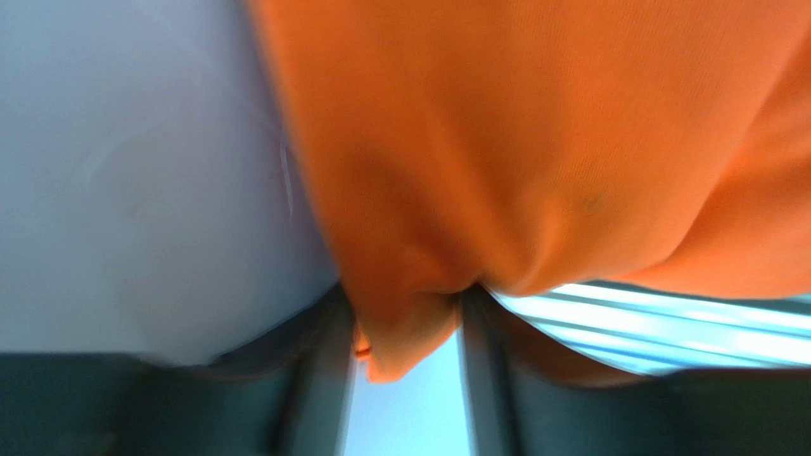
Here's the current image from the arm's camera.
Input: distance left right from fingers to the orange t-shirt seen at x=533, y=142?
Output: Right: 3 cm.
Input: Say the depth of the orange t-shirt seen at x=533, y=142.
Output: 11 cm.
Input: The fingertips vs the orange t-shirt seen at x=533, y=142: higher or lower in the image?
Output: Lower.
